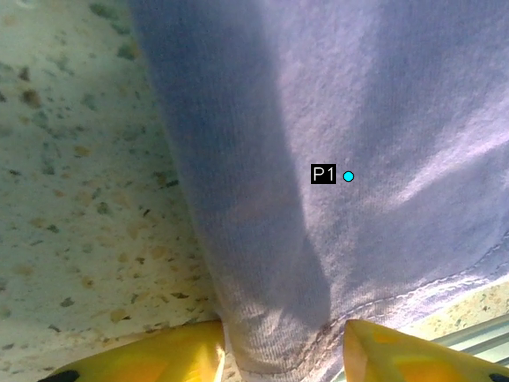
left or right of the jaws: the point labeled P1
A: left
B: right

B

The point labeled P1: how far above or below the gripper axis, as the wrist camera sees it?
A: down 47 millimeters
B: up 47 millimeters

B

